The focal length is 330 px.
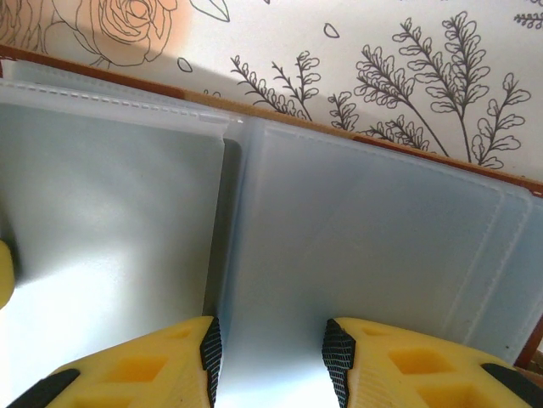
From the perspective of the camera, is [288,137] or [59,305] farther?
[59,305]

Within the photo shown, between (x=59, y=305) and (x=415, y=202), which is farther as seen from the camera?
(x=59, y=305)

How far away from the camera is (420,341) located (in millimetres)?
72

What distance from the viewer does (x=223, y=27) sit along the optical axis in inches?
3.21

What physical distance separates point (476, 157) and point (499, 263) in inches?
0.99

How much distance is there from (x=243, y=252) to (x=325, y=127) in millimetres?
37

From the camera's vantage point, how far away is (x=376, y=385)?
2.42 inches

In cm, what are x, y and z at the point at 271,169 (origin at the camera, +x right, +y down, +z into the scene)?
(-0.1, -0.8, 7.5)

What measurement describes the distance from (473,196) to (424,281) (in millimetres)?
22

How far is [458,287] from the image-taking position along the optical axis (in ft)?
0.254

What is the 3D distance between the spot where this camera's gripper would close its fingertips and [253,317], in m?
0.011

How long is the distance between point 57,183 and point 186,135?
0.131ft

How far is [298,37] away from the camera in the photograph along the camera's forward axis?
3.12 inches

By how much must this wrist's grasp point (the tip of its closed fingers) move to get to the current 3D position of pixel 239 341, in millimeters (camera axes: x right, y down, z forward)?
(-10, 1, -4)

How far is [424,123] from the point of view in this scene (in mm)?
79

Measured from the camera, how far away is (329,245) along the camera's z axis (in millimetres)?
79

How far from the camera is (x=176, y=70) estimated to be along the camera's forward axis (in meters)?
0.086

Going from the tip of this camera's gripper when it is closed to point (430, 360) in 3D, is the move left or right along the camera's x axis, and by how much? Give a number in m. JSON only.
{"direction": "right", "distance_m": 0.032}

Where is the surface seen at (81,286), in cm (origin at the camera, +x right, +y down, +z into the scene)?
(-5.6, 2.4, 9.5)

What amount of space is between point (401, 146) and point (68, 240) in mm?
93

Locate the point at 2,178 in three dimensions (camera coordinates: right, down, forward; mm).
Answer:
(-76, -7, 92)

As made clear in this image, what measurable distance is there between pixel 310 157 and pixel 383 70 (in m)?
0.028

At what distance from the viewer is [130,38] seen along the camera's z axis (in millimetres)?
86
